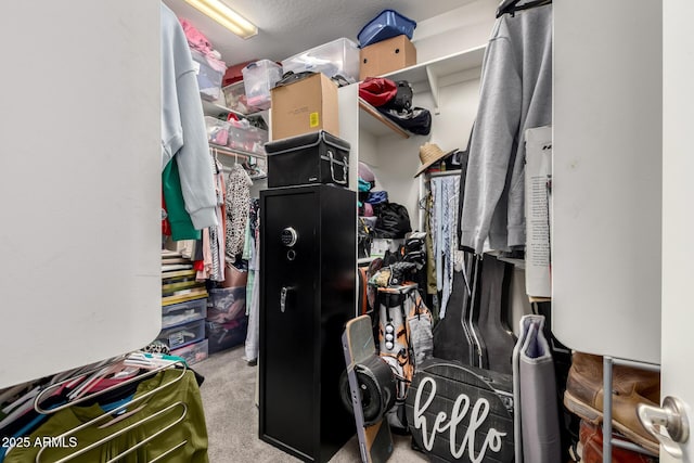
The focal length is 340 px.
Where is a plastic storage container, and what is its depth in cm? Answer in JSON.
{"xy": [328, 60], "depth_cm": 231.0}
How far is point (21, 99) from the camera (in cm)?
60.2
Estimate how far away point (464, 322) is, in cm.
182.3
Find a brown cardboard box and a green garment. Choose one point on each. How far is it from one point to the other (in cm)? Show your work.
Brown cardboard box: pixel (305, 107), depth ≈ 168.7 cm
Green garment: pixel (177, 204), depth ≈ 117.9 cm
Gap in the image plane ≈ 64.6 cm
Depth gap = 168.7 − 117.9 = 50.8 cm
Straight-line distance = √(gap in the image plane² + depth gap²) = √(64.6² + 50.8²) = 82.2 cm
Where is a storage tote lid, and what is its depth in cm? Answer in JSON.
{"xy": [305, 142], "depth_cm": 158.7}
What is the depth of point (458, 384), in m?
1.436
